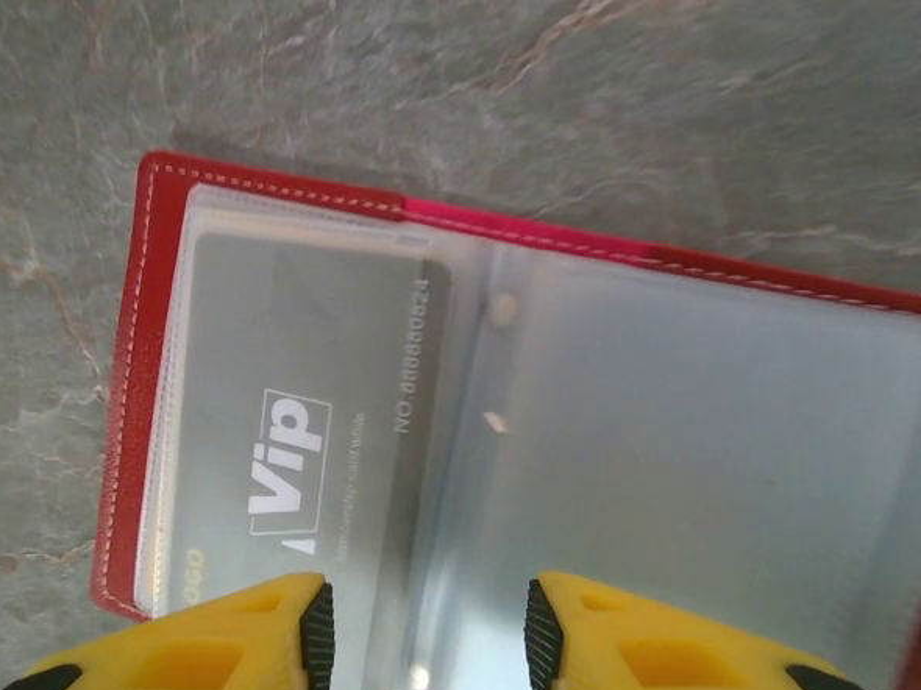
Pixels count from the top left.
[request] what sideways move puts the gripper in line with the grey Vip credit card located at column 295, row 455 in inches? Count right as positive.
[reply] -1.0
[request] How far should I advance the hand so its fingertips are level with the grey Vip credit card located at column 295, row 455 in inches?
[reply] 1.1
